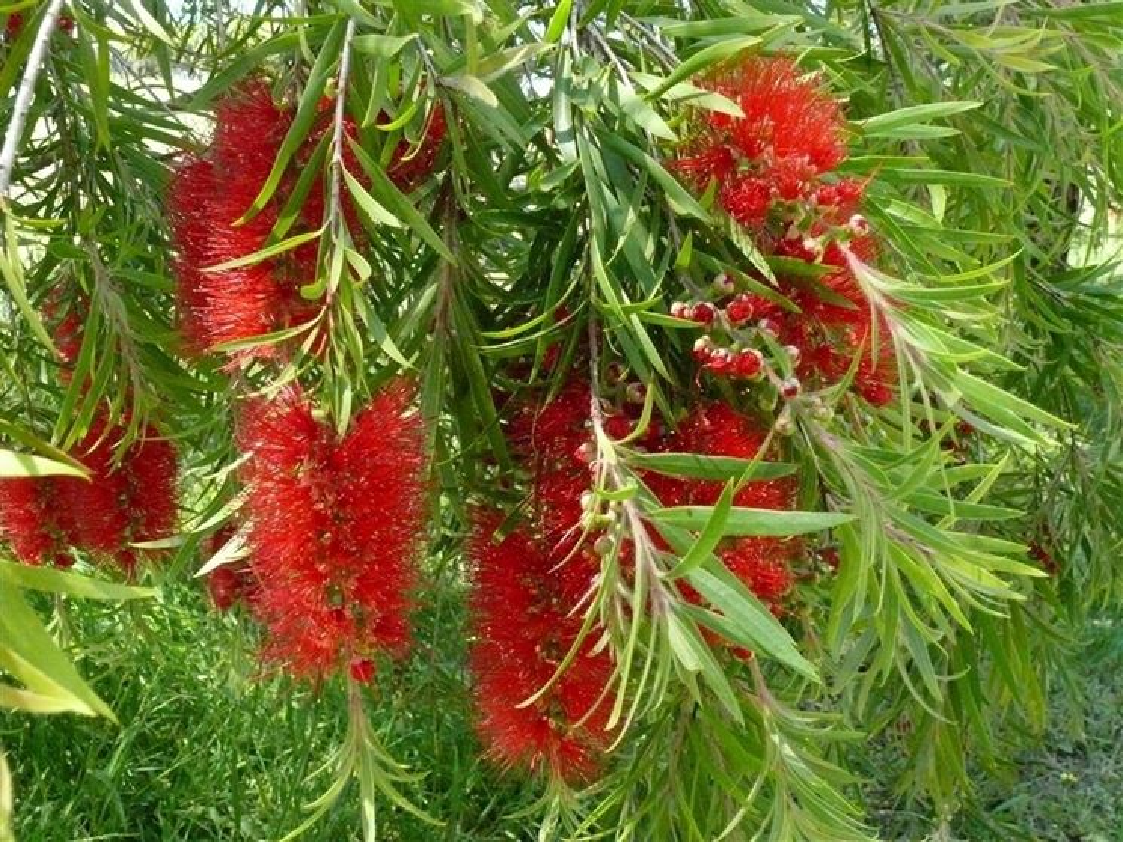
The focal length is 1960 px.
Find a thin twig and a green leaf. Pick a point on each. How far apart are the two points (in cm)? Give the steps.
Thin twig: pixel (617, 478), depth ≈ 64.4 cm
Green leaf: pixel (300, 119), depth ≈ 67.8 cm
Gap in the image plane ≈ 16.4 cm
Depth gap = 67.8 - 64.4 = 3.4 cm
Distance = √(gap in the image plane² + depth gap²) = √(16.4² + 3.4²) = 16.7 cm
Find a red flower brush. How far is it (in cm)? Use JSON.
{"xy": [335, 527], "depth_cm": 65.1}
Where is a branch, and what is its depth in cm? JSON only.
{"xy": [338, 136], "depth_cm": 65.6}
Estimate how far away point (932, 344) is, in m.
0.64
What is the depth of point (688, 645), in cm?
62.5
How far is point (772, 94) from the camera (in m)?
0.66
